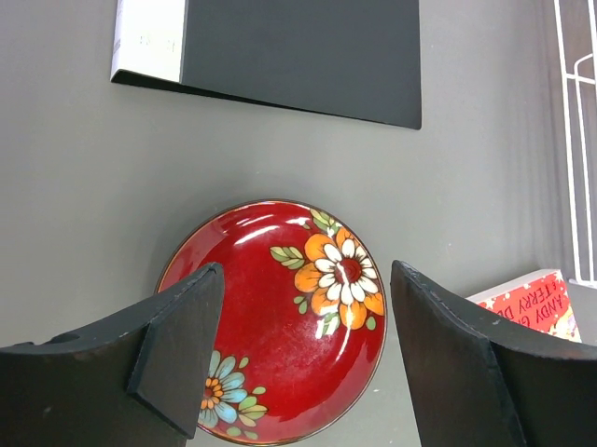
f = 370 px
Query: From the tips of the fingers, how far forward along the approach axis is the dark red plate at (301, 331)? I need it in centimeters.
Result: 2.3 cm
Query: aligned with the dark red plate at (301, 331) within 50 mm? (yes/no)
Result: no
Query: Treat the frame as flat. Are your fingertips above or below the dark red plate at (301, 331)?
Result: above
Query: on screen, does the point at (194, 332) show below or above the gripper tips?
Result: below
